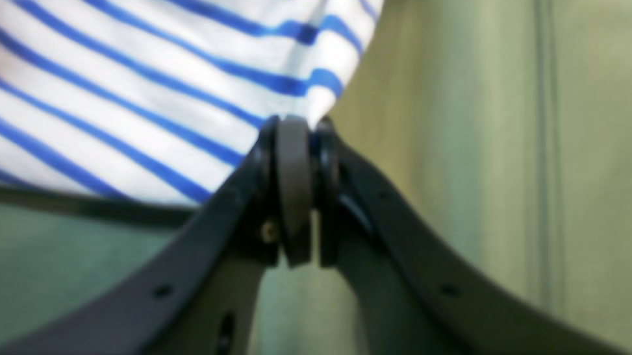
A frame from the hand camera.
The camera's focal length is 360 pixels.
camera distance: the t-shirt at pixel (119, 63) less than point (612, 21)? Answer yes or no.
yes
